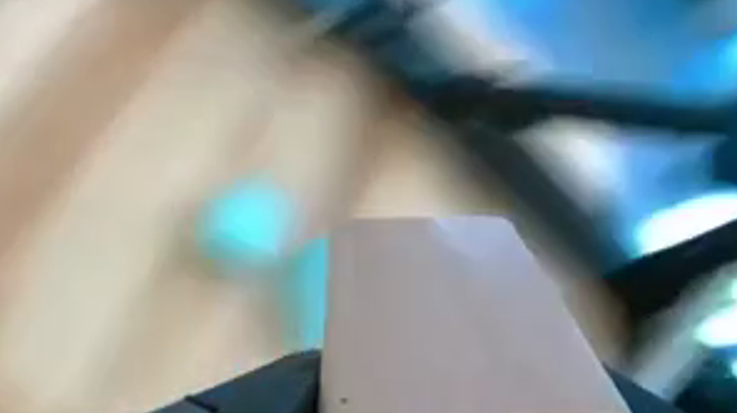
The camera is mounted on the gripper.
Q1. distance from camera to the tan wooden block near (466, 337)?
A1. 9.4 cm.

Q2. distance from camera to the spot at (202, 177)?
A2. 37.3 cm.

Q3. distance from camera to the spot at (349, 284)?
A3. 11.3 cm.

Q4. distance from camera to the spot at (6, 210)?
A4. 29.7 cm.

Q5. distance from camera to the spot at (145, 26)?
A5. 39.1 cm.

